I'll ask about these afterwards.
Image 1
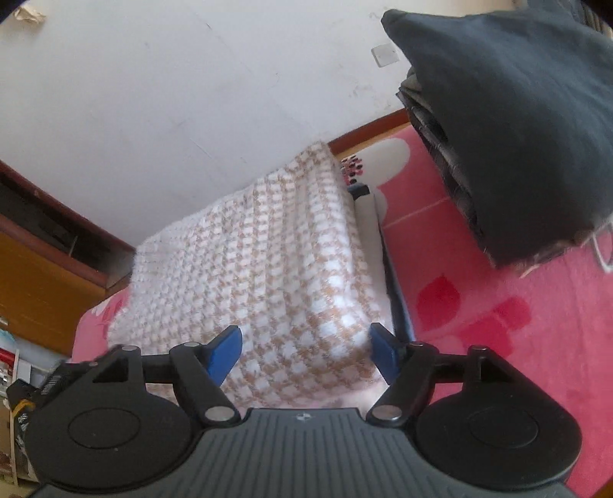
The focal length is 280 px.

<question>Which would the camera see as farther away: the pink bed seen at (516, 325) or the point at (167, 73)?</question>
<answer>The point at (167, 73).</answer>
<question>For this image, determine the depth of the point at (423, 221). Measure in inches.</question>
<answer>11.5 inches.</answer>
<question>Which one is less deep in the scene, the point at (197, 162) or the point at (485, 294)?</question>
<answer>The point at (485, 294).</answer>
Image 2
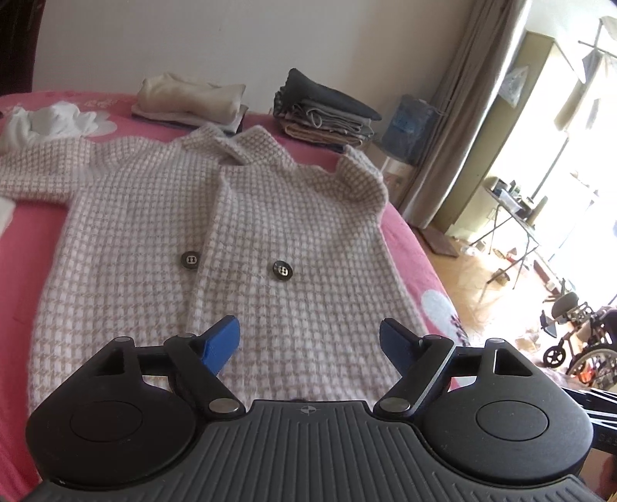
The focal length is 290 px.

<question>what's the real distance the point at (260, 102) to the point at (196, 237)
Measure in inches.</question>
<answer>54.5 inches.</answer>
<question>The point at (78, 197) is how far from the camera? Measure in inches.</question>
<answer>10.8 inches.</answer>
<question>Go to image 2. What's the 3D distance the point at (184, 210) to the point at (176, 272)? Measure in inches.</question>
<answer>4.3 inches.</answer>
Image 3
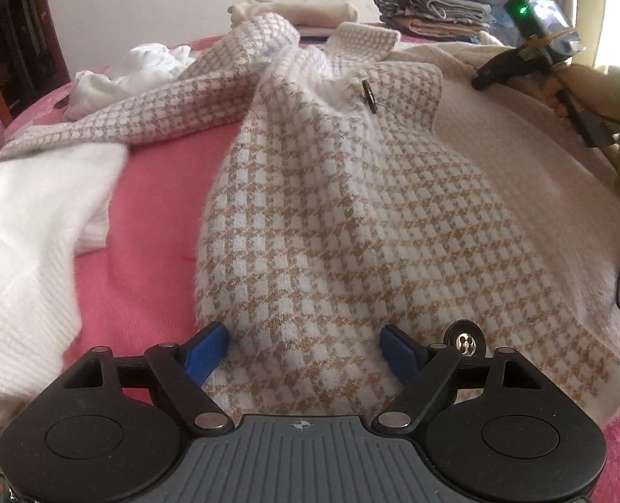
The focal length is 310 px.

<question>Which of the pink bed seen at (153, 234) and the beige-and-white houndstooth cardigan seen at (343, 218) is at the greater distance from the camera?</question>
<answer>The pink bed.</answer>
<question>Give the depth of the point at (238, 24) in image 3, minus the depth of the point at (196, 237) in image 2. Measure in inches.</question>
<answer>5.4 inches.</answer>
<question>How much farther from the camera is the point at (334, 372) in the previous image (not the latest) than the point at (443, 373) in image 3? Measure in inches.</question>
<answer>7.4 inches.</answer>
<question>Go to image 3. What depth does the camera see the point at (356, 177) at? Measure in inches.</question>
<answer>6.2 inches.</answer>
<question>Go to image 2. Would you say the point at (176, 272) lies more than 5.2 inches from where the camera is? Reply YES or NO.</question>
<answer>YES.</answer>
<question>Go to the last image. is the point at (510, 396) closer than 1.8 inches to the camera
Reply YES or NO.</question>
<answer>NO.</answer>
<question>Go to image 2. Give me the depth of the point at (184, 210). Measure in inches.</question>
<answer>14.2 inches.</answer>
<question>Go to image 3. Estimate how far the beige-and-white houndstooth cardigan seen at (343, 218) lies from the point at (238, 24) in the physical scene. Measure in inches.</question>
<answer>22.1 inches.</answer>
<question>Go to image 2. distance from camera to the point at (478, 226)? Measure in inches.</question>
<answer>71.5 inches.</answer>
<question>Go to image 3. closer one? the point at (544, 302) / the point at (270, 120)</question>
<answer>The point at (544, 302).</answer>
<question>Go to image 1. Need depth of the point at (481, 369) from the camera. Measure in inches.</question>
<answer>2.9 inches.</answer>
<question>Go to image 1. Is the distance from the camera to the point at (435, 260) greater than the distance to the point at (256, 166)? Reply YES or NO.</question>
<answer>NO.</answer>
